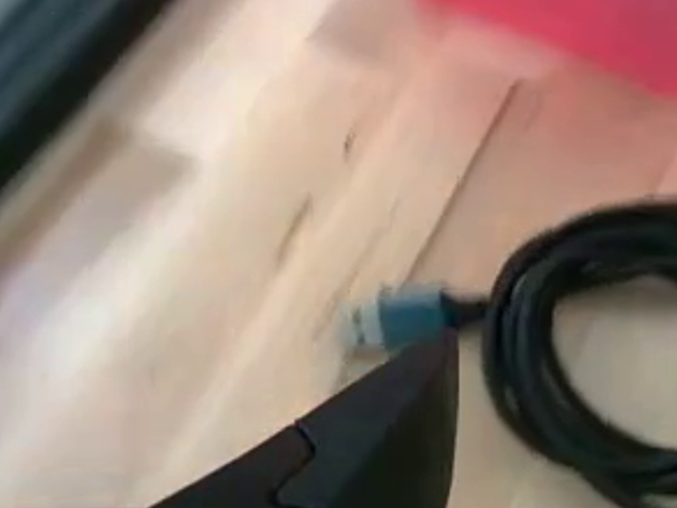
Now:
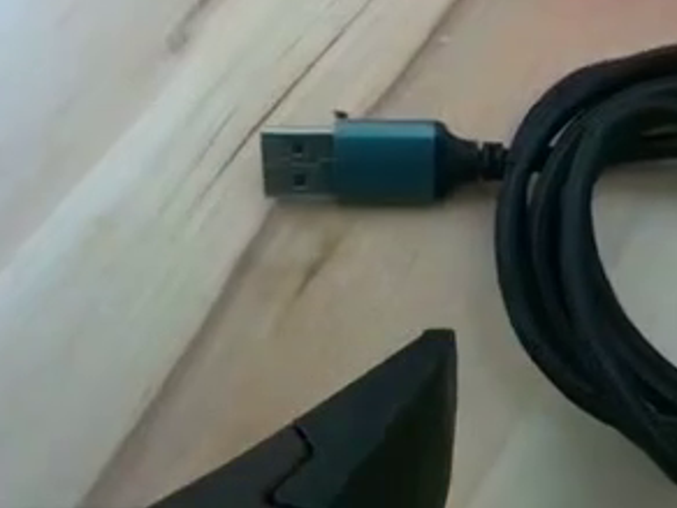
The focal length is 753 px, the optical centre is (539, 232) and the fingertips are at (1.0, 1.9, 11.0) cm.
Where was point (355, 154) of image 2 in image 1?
[392, 310]
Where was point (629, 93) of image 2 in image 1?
[564, 249]
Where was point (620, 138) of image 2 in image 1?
[561, 279]
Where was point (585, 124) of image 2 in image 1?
[535, 274]
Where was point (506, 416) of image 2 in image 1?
[508, 486]
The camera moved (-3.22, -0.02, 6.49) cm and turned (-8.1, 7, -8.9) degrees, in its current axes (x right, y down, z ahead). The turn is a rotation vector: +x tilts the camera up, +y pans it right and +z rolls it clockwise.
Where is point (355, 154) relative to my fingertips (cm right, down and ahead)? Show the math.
Match in image 1: (392, 310)
Lens distortion: small
With the camera's turn undone = (392, 310) rotated by (8.1, -7, 8.9) degrees = (292, 173)
Disparity in x = 292 - 355 = -63 px
Pixels from centre = 292 - 539 = -247 px
Depth = (focal length * move right - pixels from centre * move ahead) / disparity = (753 * (-3.22) - (-247) * 6.49) / (-63) = (-2424.66 - (-1603.03)) / (-63) = -821.63 / (-63) = 13.0 cm
Right of the camera = (x - centre x) * depth / focal length = (355 - 539) * 13.0 / 753 = -3.2 cm
Down from the camera = (y - centre y) * depth / focal length = (154 - 232) * 13.0 / 753 = -1.3 cm
Offset = (right, down, depth) - fingertips = (-3.2, -1.3, 13.0) - (1.0, 1.9, 11.0) = (-4.2, -3.2, 2.0) cm
Between the fingers? no
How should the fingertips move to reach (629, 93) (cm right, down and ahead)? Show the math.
Match in image 1: (564, 249)
Lens distortion: small
With the camera's turn undone = (564, 249) rotated by (8.1, -7, 8.9) degrees = (477, 139)
Disparity in x = 477 - 629 = -152 px
Pixels from centre = 477 - 539 = -62 px
Depth = (focal length * move right - pixels from centre * move ahead) / disparity = (753 * (-3.22) - (-62) * 6.49) / (-152) = (-2424.66 - (-402.38)) / (-152) = -2022.28 / (-152) = 13.3 cm
Right of the camera = (x - centre x) * depth / focal length = (629 - 539) * 13.3 / 753 = 1.6 cm
Down from the camera = (y - centre y) * depth / focal length = (93 - 232) * 13.3 / 753 = -2.5 cm
Offset = (right, down, depth) - fingertips = (1.6, -2.5, 13.3) - (1.0, 1.9, 11.0) = (0.6, -4.4, 2.3) cm
Between the fingers? no
